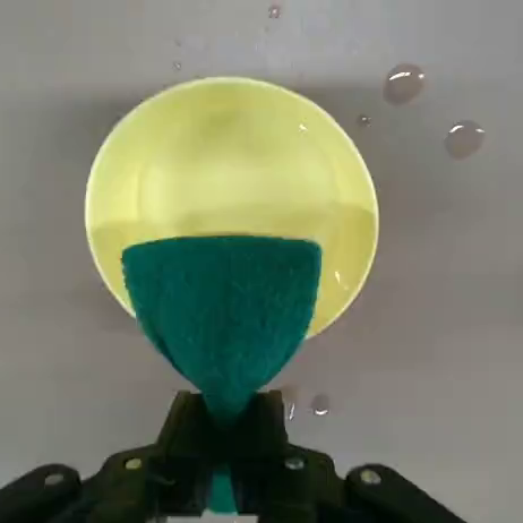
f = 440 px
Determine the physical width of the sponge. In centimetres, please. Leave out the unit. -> 4.9
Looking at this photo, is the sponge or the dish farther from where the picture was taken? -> dish
